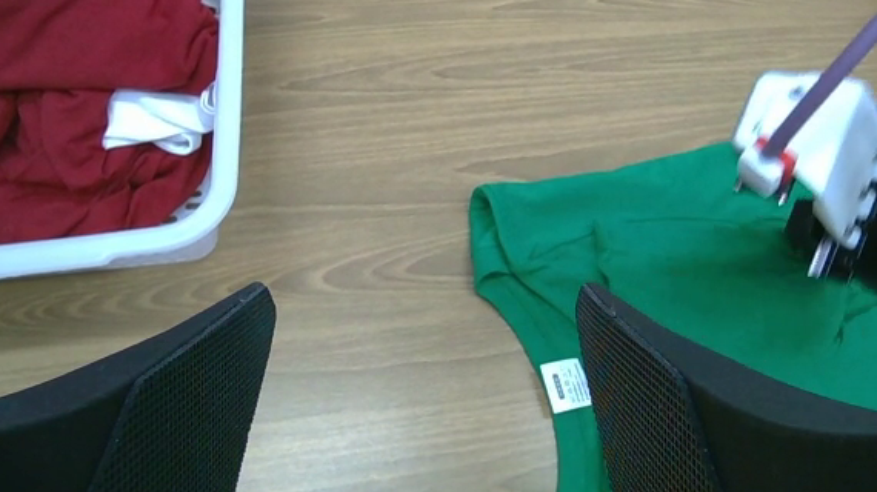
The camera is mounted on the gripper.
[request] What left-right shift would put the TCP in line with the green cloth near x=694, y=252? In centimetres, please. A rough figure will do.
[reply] Right by 18 cm
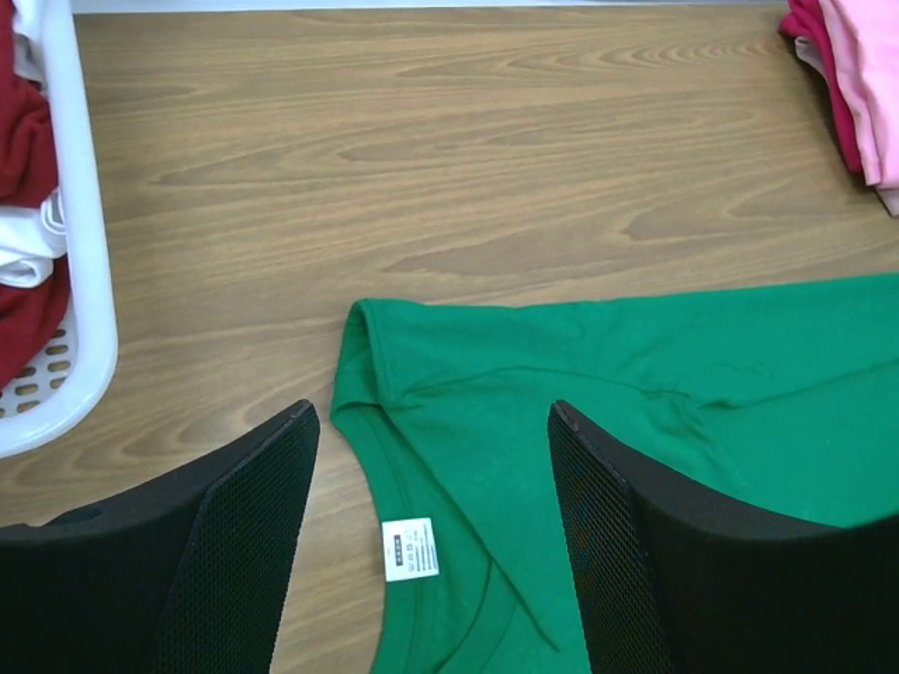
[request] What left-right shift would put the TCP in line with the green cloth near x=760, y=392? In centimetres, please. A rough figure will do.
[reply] Right by 23 cm
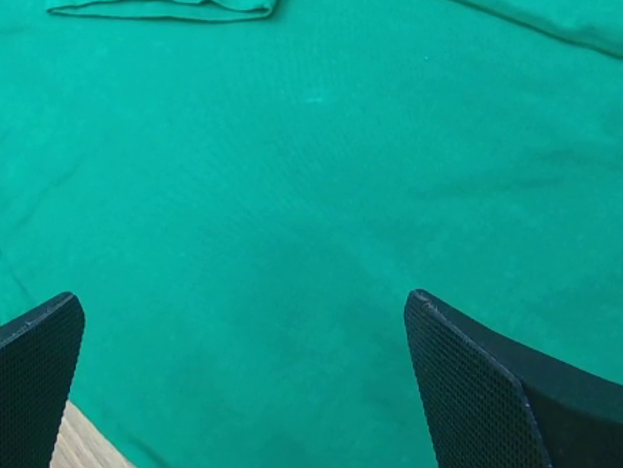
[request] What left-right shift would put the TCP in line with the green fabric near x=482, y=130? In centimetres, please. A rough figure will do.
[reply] Right by 11 cm
